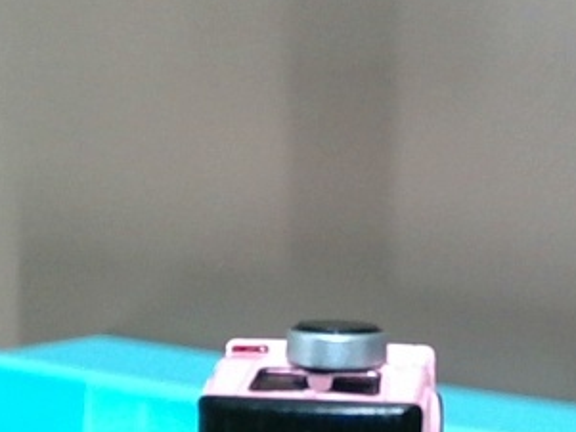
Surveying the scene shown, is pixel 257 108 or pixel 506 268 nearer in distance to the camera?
pixel 506 268

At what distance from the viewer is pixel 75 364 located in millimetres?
354

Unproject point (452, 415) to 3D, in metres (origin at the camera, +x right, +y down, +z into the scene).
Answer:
(0.073, 0.089, 0.318)

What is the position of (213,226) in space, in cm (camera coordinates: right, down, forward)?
(-4.2, 0.7, 43.0)

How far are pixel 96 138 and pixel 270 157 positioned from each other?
107 mm

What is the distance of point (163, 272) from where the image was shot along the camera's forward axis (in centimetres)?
44.1

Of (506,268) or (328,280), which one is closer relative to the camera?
(506,268)

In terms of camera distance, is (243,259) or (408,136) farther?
(243,259)

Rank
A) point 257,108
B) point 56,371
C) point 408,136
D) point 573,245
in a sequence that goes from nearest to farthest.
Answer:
1. point 56,371
2. point 573,245
3. point 408,136
4. point 257,108

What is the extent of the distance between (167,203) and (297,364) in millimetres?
286

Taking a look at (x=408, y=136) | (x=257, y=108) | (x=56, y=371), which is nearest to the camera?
(x=56, y=371)

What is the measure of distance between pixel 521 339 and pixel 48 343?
0.284 metres

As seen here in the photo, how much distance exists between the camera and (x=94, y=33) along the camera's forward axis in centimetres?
45.0

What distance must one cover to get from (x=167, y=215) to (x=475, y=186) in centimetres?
17.6

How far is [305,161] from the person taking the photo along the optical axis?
41.2 cm

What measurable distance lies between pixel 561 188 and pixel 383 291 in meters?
0.108

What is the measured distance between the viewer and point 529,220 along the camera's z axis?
0.375 m

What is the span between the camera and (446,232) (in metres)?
0.389

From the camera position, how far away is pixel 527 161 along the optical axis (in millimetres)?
375

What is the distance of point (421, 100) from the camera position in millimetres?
392

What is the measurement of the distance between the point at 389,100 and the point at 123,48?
157 mm

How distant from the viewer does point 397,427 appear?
0.459 ft

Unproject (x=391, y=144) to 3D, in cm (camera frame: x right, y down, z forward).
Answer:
(5.5, -3.8, 39.7)
